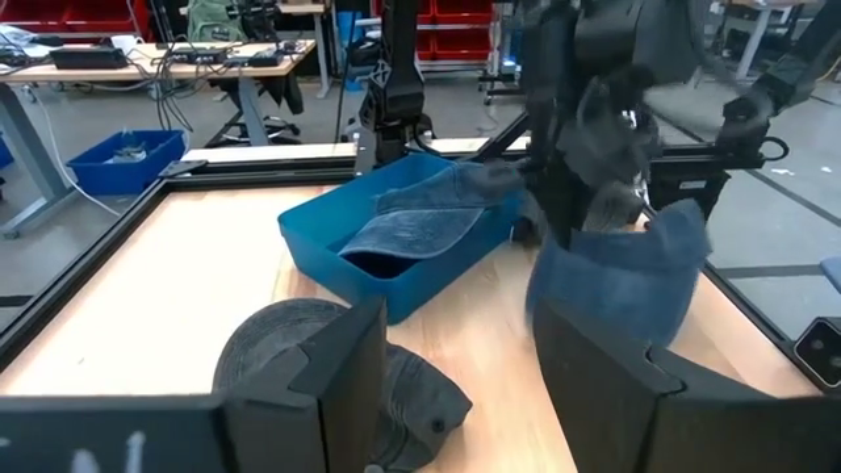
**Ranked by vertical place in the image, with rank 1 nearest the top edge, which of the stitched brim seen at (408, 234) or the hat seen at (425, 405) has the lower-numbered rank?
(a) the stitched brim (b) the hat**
a

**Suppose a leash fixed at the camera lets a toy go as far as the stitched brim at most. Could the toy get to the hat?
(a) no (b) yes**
b

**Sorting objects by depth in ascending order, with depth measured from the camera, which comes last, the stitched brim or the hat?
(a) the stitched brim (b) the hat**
a

